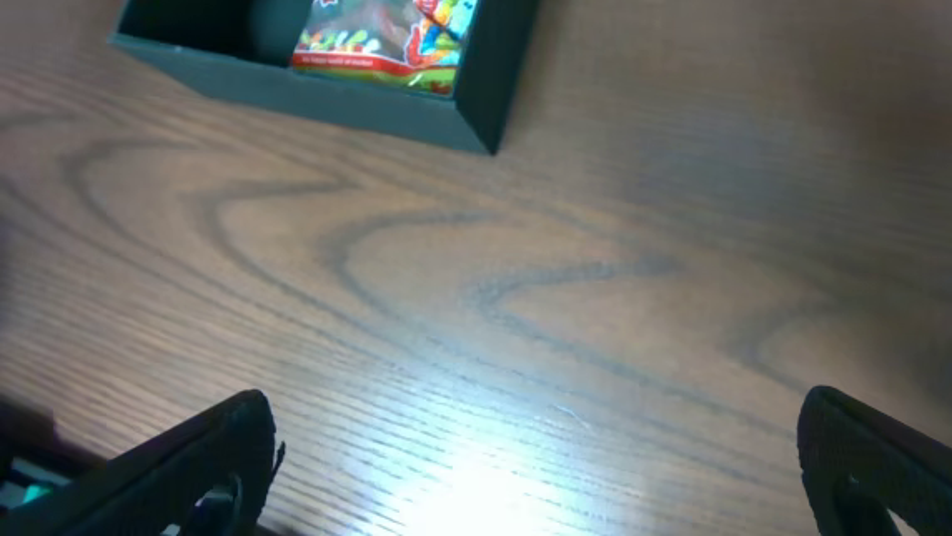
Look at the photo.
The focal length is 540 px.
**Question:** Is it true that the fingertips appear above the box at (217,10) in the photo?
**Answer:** no

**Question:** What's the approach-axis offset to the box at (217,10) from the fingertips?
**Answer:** 0.290 meters

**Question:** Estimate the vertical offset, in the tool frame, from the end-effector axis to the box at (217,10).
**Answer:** 0.059 meters up

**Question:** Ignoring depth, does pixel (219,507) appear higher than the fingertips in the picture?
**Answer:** no

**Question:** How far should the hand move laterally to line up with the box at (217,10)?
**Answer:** 0.196 meters to the left

